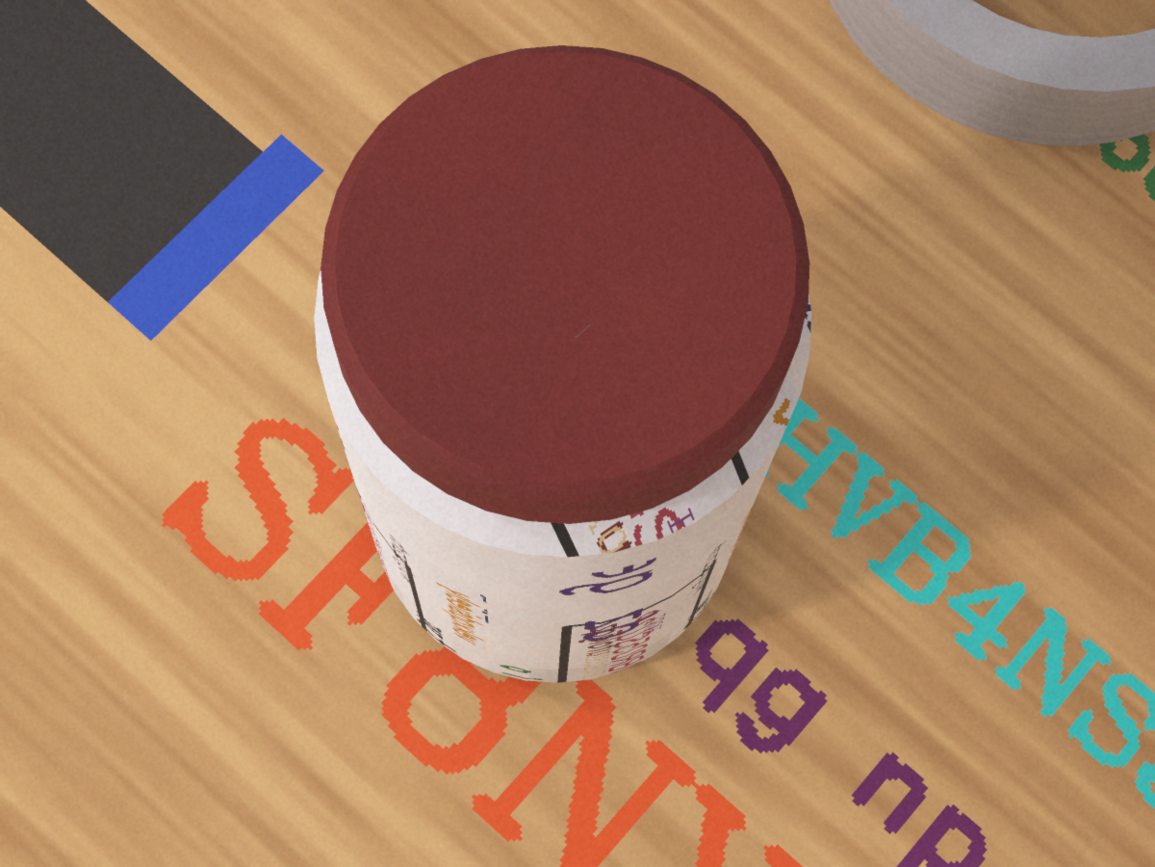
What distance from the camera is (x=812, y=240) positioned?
383 millimetres

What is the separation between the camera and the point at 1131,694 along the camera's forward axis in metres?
0.358

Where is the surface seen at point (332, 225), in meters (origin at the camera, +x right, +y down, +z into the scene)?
(-0.031, -0.027, 0.249)

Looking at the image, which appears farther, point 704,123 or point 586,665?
point 586,665

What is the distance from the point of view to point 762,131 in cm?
39.0

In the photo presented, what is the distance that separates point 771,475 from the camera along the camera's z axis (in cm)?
36.9

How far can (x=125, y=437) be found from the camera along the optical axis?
0.368 metres

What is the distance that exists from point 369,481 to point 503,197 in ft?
0.153

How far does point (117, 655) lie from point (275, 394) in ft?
0.187

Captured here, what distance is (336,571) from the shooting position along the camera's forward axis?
1.187 feet

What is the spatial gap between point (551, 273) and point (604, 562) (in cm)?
4.1

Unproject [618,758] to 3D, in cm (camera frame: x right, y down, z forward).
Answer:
(0.7, 5.9, 35.3)

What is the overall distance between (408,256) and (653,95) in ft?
0.127

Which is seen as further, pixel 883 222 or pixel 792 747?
pixel 883 222

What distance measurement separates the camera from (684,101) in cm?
25.4

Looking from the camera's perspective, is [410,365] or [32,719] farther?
[32,719]

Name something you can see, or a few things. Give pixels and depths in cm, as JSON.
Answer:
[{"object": "jar", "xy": [561, 352], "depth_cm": 24.3}]

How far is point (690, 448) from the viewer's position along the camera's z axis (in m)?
0.240
